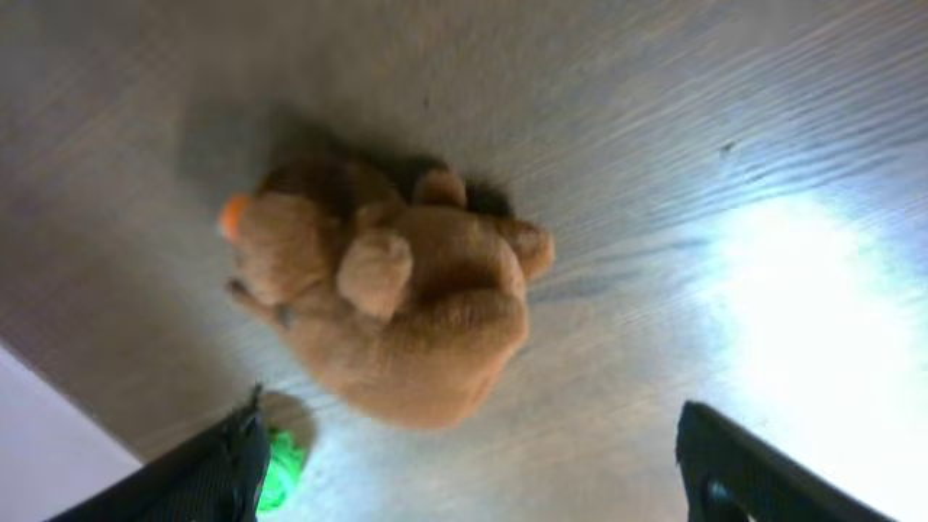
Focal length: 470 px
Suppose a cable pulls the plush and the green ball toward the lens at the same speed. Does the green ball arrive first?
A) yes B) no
B

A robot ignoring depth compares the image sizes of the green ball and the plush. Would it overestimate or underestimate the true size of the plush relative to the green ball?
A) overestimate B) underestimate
A

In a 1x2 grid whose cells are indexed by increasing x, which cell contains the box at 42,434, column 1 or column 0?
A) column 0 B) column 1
A

